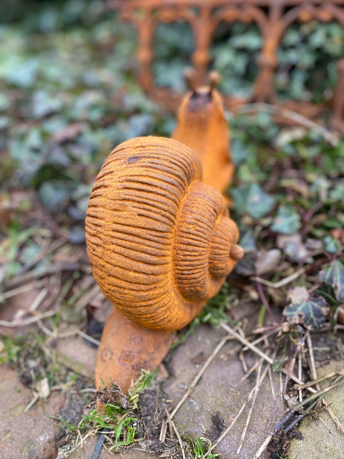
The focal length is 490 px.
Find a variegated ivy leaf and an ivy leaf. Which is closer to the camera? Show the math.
Variegated ivy leaf: pixel (308, 313), depth ≈ 42.7 cm
Ivy leaf: pixel (252, 200), depth ≈ 52.3 cm
Compare the depths: 42.7 < 52.3
Closer to the camera: variegated ivy leaf
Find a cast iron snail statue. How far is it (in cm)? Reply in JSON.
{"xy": [153, 250], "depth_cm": 37.0}
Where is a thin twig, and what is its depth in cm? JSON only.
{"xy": [292, 117], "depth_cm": 62.4}
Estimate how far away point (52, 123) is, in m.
0.661
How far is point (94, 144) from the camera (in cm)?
63.7
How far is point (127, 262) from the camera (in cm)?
36.9
